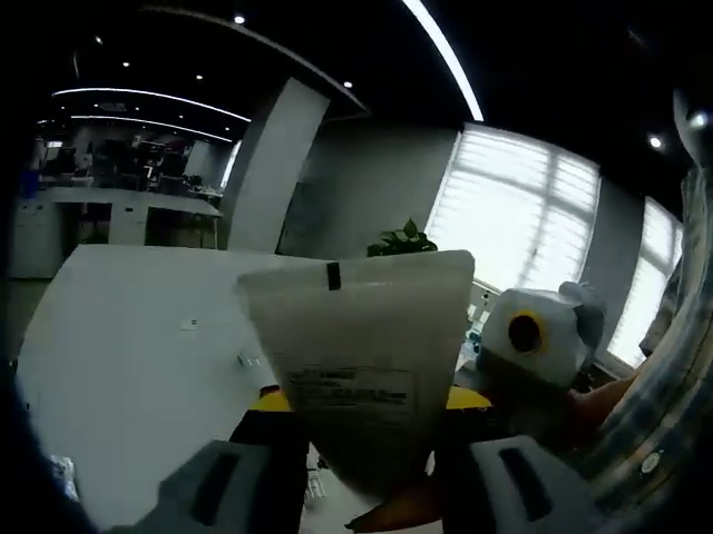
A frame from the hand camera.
Let me know the depth of the surface at column 485, row 166. Reply in plain English.
=> It's about 2.12 m away.
hey which is further back, the surface at column 348, row 223 or the surface at column 251, row 393
Reply in plain English.
=> The surface at column 348, row 223.
Can you see whether the surface at column 203, row 194 or the surface at column 487, row 286 is farther from the camera? Reply in plain English.
=> I'd go with the surface at column 203, row 194.
Along the viewing direction, how far away is the surface at column 293, row 174? Reply in plain English.
=> It's 2.57 m away.
What's the z-distance of the surface at column 529, row 270 from the camera? Reply in plain English.
=> Roughly 1.90 m.
How far does the surface at column 529, row 270 sit from the surface at column 203, row 194? Reply in plain English.
=> That's roughly 5.39 m.
Calculate the distance from the surface at column 487, row 286 to the surface at column 348, row 223. Reply in plain English.
=> approx 1.90 m
